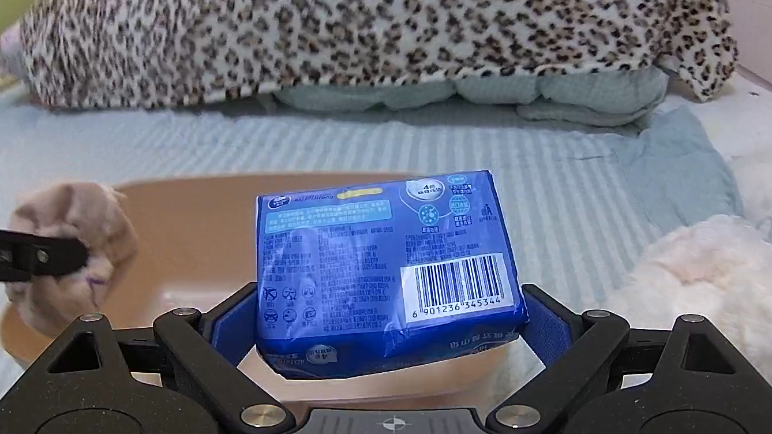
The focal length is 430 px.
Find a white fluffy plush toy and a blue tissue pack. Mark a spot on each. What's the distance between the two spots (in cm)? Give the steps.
White fluffy plush toy: at (714, 269), depth ≈ 24.9 cm
Blue tissue pack: at (384, 276), depth ≈ 12.9 cm
Difference in the image plane ≈ 23.7 cm
Depth difference = 24.9 - 12.9 = 12.0 cm
Total distance = sqrt(difference in the image plane^2 + depth difference^2) = sqrt(23.7^2 + 12.0^2) = 26.6 cm
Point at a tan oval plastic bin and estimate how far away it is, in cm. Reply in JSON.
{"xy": [195, 227], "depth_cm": 34.0}
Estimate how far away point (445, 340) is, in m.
0.12
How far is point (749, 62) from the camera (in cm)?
77.4
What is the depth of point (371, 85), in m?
0.66
